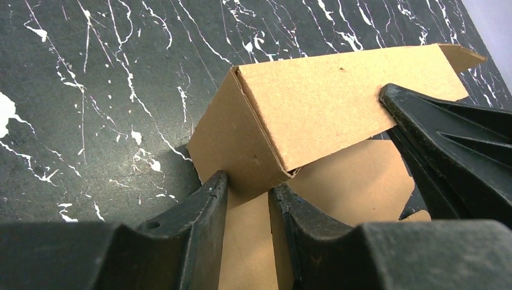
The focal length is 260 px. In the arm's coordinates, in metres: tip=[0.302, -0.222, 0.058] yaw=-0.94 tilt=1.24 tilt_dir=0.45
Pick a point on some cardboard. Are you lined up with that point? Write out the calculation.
Cardboard: pixel (294, 109)
Where the gripper would land if it went straight down: (247, 178)
Error right in the picture ≈ -0.003 m
Error up in the picture ≈ 0.021 m
Picture right, in the arm's axes = (cos(yaw), sin(yaw)) = (cos(-0.94), sin(-0.94)) = (0.590, -0.808)
Picture up, in the arm's axes = (-sin(yaw), cos(yaw)) = (0.808, 0.590)
Move = error right × picture right + error up × picture up = -0.003 × (0.590, -0.808) + 0.021 × (0.808, 0.590) = (0.015, 0.015) m
New position = tip + move = (0.302, -0.222) + (0.015, 0.015) = (0.317, -0.207) m
Length of the move = √(0.015² + 0.015²) = 0.021 m
Lined up (within 0.02 m)? 0.021 ≥ 0.02, so no
